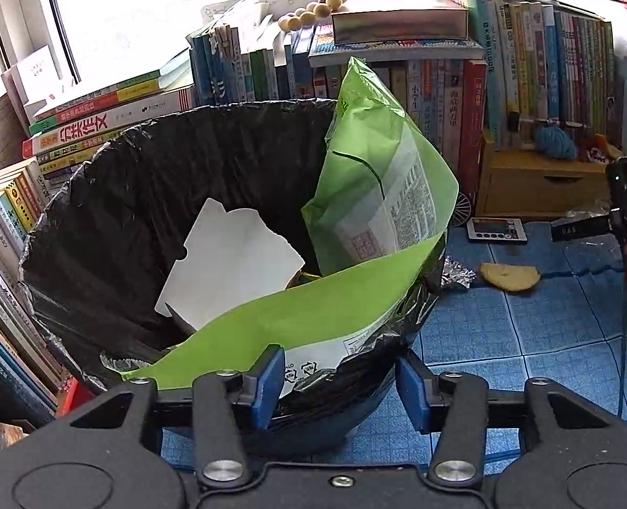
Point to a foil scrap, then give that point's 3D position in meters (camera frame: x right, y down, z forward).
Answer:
[459,279], at (0.174, 0.030, 0.449)

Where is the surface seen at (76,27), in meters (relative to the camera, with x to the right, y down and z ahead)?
(-0.486, -0.454, 0.590)

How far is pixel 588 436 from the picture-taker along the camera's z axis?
2.27 inches

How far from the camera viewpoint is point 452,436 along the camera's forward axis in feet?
0.23

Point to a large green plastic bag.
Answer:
(382,192)

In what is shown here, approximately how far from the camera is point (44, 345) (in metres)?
0.41

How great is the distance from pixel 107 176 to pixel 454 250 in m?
0.42

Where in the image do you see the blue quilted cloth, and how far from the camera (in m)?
(583, 351), 0.357 m

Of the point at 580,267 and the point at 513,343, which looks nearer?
the point at 513,343

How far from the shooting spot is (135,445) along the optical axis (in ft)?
0.21

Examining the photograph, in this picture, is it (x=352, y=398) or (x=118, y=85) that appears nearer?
(x=352, y=398)

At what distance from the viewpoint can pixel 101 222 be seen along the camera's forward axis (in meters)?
0.30

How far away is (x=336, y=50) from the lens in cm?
41.5

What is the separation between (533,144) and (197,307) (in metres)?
0.49

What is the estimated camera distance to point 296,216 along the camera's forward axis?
0.39m

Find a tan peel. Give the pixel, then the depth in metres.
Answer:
(511, 278), 0.443 metres

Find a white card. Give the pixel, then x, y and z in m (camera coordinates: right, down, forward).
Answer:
(234, 261), at (-0.075, 0.006, 0.369)

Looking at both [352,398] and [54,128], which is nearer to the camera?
[352,398]

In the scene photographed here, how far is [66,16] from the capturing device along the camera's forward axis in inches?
21.98

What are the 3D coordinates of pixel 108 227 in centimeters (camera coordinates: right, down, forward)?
(-17.7, -2.4, 30.8)

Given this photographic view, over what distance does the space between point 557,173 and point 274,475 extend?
0.56 meters

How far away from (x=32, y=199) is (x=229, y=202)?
0.962 ft

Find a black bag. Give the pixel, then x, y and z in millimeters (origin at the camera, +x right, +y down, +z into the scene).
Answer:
(133, 202), at (-164, -47, 331)
